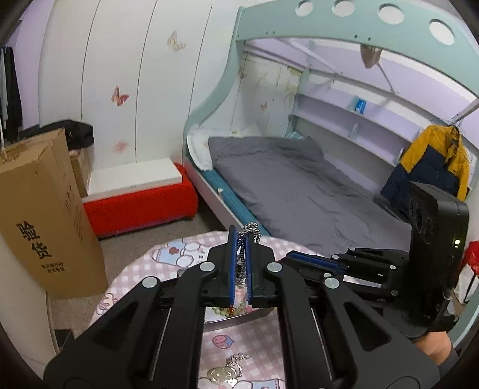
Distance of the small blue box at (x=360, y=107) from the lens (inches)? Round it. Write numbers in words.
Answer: Forty-eight inches
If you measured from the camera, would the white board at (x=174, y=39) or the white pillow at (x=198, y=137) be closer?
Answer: The white board
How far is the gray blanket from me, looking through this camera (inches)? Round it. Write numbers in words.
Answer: Thirty-nine inches
